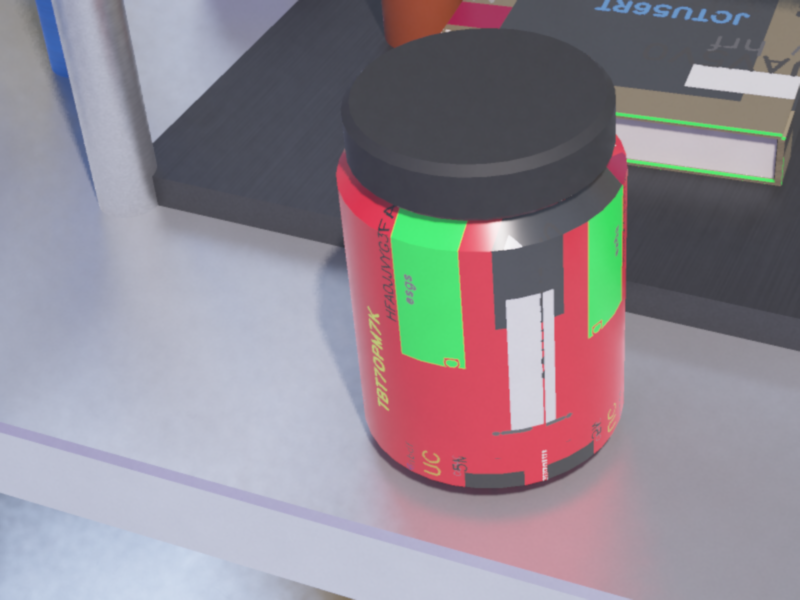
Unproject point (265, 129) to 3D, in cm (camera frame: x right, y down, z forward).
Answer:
(-4.4, -5.6, 53.2)

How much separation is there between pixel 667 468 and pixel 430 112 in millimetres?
115

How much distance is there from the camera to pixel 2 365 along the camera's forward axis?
464 mm

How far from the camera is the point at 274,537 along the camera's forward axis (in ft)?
1.38

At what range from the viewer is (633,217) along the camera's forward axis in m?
0.48

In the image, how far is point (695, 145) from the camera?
0.49m

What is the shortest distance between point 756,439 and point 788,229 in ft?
0.26

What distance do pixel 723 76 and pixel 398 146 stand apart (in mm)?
182

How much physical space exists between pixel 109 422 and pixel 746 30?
24.2 centimetres

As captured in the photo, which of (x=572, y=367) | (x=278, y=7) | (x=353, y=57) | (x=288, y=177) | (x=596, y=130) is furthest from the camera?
(x=278, y=7)

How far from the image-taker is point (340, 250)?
1.626ft

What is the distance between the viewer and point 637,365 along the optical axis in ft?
1.46

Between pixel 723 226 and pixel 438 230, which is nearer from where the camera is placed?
pixel 438 230

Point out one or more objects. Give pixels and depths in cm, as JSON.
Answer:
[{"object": "jar", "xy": [486, 254], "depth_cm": 35.7}]

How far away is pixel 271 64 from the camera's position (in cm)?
56.5

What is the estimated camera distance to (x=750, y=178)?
48.8 centimetres

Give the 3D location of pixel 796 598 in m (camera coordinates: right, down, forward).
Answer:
(0.092, 0.070, 0.376)

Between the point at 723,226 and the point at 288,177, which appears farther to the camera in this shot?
the point at 288,177
